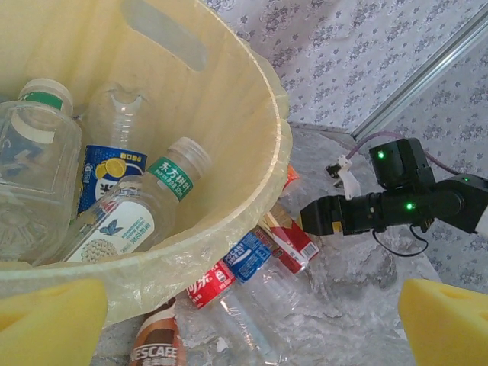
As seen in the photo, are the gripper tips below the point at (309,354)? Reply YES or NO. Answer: NO
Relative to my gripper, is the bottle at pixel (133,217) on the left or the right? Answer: Left
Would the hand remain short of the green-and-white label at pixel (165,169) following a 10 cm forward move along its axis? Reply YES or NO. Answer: YES
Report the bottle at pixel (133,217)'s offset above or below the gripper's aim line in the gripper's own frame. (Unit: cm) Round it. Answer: 5 cm down
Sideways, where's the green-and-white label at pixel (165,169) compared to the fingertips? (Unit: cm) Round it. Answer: 7 cm to the left
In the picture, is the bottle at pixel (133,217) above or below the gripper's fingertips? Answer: Above
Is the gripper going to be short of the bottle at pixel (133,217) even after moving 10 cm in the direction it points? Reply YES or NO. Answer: YES
